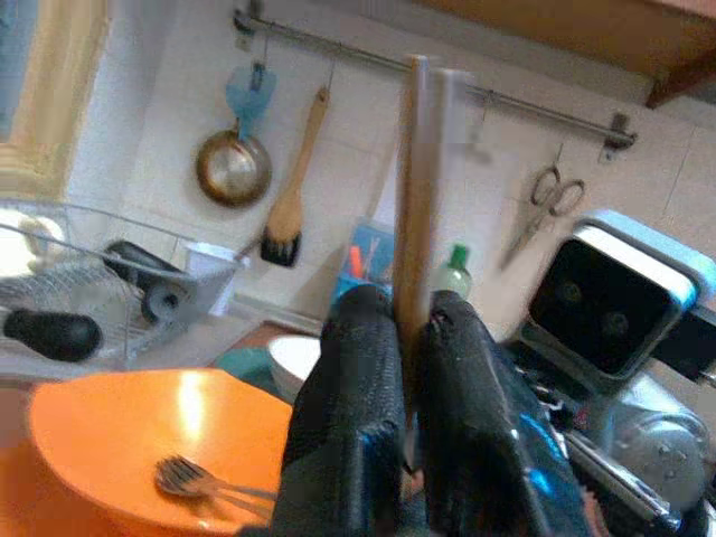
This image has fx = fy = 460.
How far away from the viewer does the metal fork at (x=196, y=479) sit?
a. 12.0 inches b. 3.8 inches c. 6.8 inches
a

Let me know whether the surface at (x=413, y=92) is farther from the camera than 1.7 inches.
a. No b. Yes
b

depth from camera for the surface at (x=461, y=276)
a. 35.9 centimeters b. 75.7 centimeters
b

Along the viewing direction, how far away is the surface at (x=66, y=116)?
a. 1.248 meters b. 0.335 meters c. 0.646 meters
c

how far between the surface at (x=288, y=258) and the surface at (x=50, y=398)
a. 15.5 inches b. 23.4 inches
b

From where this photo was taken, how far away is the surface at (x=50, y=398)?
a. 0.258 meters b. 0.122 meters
a

